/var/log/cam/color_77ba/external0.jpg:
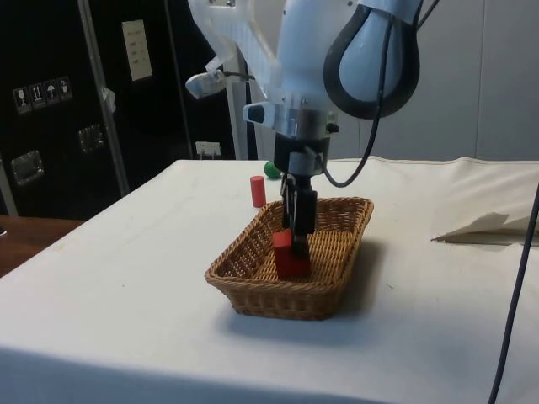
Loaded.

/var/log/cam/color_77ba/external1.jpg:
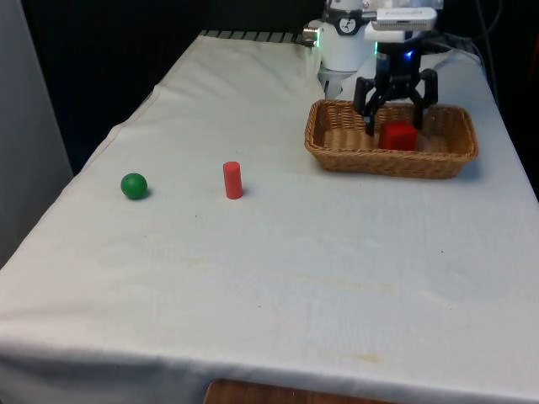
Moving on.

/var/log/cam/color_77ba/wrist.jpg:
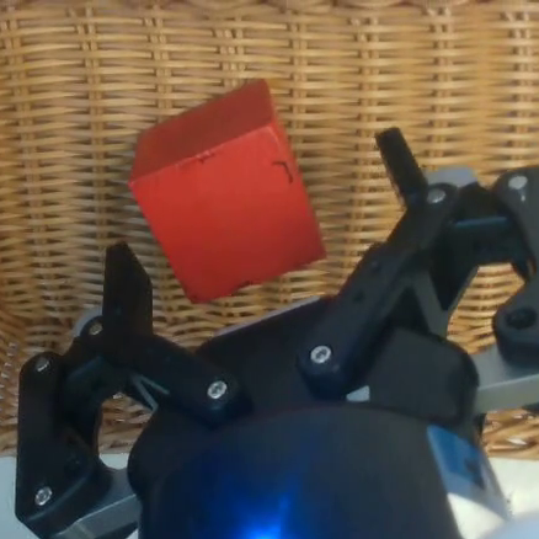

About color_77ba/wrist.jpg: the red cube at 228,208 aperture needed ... 5.0 cm
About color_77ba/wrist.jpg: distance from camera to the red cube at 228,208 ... 23.8 cm
